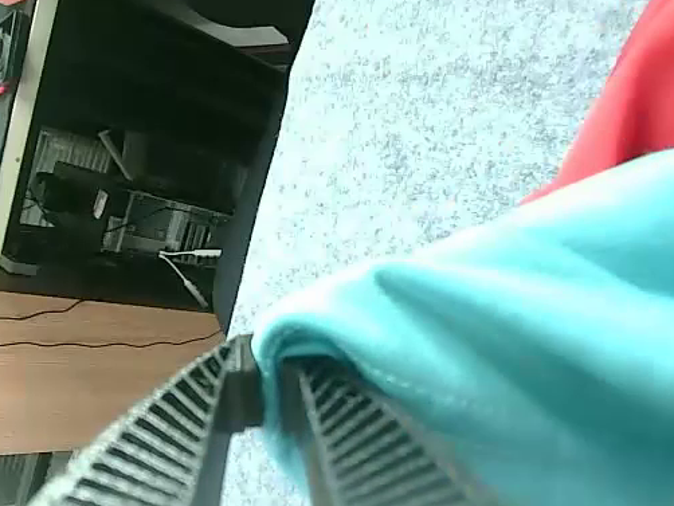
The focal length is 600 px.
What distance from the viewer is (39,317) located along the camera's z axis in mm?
1262

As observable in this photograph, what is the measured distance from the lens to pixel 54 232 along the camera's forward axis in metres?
1.45

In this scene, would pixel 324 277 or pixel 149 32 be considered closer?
pixel 324 277

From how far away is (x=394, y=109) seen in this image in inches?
12.52

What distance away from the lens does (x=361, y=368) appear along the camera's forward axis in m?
0.12

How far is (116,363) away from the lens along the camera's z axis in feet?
4.62

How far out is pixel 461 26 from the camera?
296mm

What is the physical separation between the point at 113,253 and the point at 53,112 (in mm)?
783

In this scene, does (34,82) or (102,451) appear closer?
(102,451)

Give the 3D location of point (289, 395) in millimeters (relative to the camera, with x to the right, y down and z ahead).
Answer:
(-9, 28, 119)

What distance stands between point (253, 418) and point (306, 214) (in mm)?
239

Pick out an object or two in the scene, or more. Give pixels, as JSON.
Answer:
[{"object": "teal shirt", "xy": [518, 368]}]

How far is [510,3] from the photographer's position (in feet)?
0.92

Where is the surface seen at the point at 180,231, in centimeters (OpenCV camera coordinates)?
(-44.6, -6.1, 170.5)

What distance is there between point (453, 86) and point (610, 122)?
9.7 cm

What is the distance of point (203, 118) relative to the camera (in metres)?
1.07

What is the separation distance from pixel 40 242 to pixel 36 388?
36.1 cm

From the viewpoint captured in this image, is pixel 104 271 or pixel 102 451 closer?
pixel 102 451
